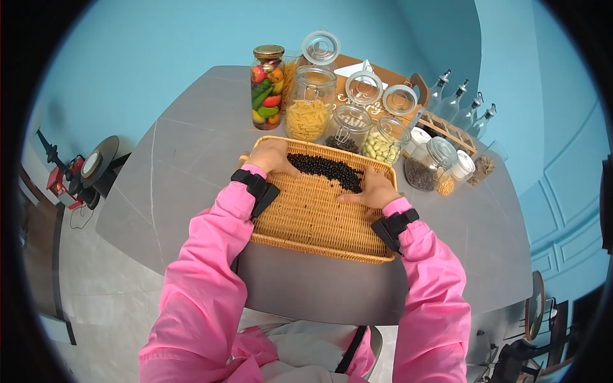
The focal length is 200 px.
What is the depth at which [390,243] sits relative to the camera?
35.2cm

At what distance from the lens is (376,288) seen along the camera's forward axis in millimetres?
363

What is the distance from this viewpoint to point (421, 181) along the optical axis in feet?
1.716

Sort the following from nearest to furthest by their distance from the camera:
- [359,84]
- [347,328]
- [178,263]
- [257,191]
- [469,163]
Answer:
[178,263] → [257,191] → [359,84] → [347,328] → [469,163]

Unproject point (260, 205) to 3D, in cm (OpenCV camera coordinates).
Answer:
(-10.5, 0.1, 34.1)

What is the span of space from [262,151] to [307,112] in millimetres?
192

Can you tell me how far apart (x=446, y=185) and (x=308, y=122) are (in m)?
0.455

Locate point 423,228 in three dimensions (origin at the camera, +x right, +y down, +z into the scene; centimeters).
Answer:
(17.4, 4.0, 29.2)

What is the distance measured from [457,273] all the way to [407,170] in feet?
1.227

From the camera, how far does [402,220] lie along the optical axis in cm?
30.0

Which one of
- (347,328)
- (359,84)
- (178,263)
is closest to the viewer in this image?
(178,263)

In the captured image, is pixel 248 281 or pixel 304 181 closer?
pixel 248 281

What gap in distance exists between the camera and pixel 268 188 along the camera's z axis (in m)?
0.350

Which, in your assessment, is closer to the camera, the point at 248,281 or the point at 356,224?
the point at 248,281

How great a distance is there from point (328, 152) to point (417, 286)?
0.356 metres

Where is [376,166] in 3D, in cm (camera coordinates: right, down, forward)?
(14.8, -9.8, 47.5)

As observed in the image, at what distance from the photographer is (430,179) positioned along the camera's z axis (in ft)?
1.765

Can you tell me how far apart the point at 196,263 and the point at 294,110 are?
41.0 cm

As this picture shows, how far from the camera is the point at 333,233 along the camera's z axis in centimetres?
40.9

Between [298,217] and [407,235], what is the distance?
0.220 m

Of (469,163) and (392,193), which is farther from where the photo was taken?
(469,163)

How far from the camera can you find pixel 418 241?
0.283 metres

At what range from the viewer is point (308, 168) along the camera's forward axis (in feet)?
1.513
